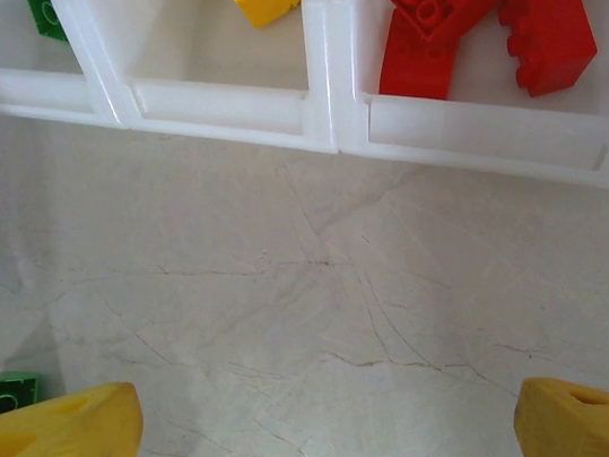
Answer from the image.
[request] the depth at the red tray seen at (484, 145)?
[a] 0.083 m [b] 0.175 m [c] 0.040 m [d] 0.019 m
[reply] b
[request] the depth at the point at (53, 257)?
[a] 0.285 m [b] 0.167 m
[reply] a
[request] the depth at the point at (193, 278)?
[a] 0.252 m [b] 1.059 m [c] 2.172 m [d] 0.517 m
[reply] a
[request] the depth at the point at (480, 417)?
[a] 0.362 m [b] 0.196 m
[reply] b
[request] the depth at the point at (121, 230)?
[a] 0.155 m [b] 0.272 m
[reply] b
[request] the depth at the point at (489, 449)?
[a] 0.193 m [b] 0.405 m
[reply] a
